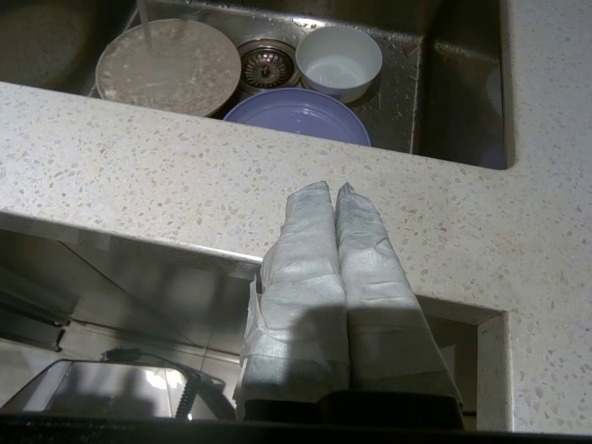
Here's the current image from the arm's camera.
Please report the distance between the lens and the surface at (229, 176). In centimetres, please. The surface at (229, 176) sits about 25.8 cm away.
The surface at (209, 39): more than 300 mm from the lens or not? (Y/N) Y
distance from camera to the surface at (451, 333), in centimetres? I'd say 27.0 cm.
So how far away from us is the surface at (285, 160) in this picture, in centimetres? The depth is 26.5 cm.
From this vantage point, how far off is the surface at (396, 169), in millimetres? The camera is 265 mm from the surface at (396, 169).
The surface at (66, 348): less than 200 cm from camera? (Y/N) Y
